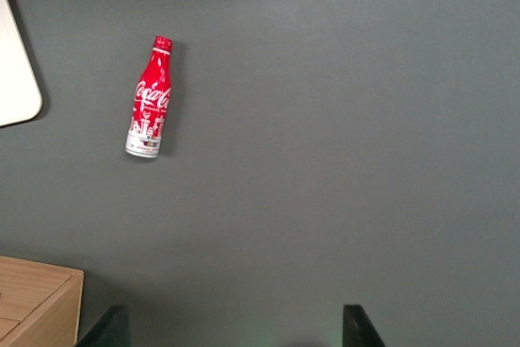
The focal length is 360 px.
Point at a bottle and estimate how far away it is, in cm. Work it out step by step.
Position in the image: (153, 91)
Edge pixels: (139, 156), (164, 37)
Apparent span = √((164 − 139)² + (156 − 37)²) = 122 px
Real span ≈ 19.1 cm
Depth = focal length × real span ÷ apparent span = 360 × 19.1 ÷ 122 = 56.4 cm
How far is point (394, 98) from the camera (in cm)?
62.0
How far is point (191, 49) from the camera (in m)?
0.596
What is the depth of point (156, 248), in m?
0.663
